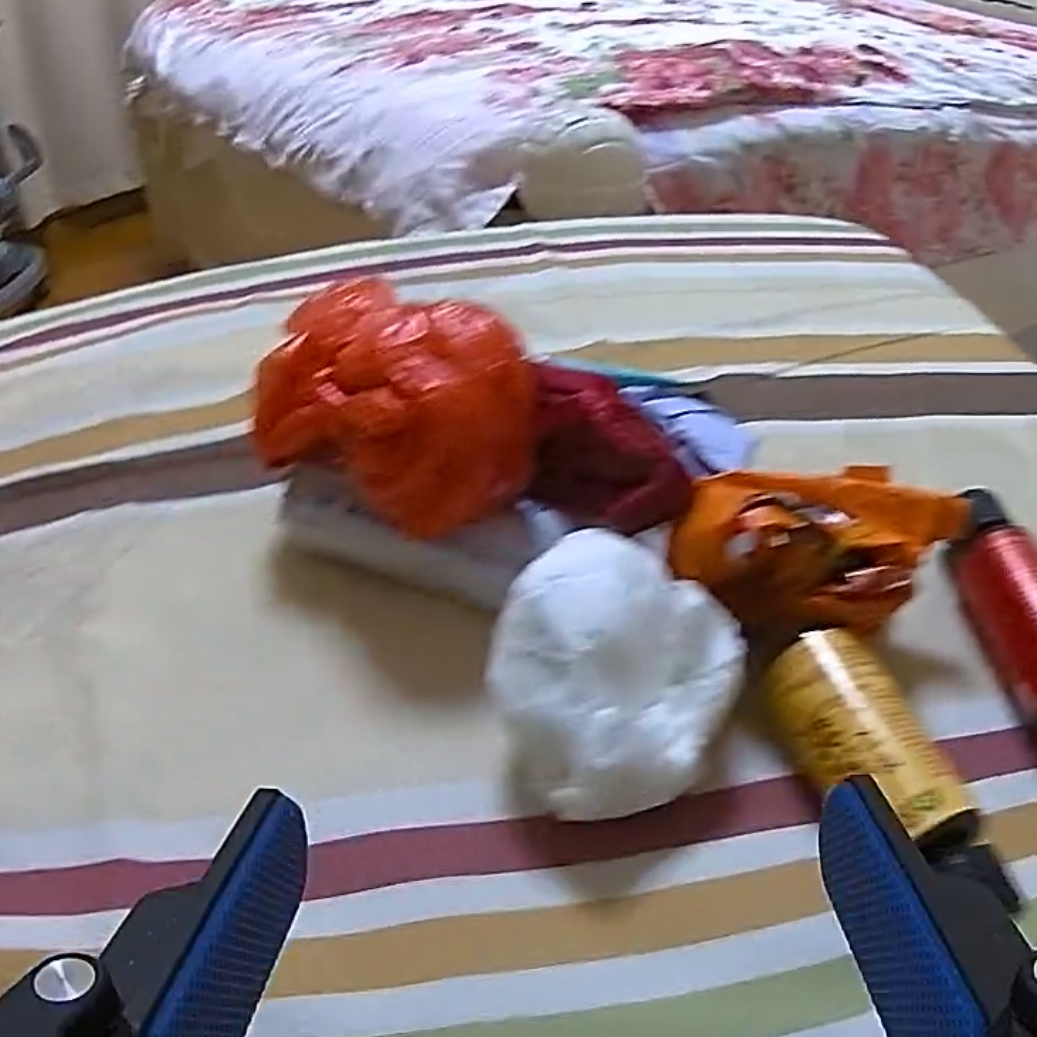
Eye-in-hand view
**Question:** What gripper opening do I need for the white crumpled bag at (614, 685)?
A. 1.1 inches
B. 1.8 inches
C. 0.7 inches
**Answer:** B. 1.8 inches

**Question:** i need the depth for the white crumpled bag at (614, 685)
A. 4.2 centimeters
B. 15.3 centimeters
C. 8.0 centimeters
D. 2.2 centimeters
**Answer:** B. 15.3 centimeters

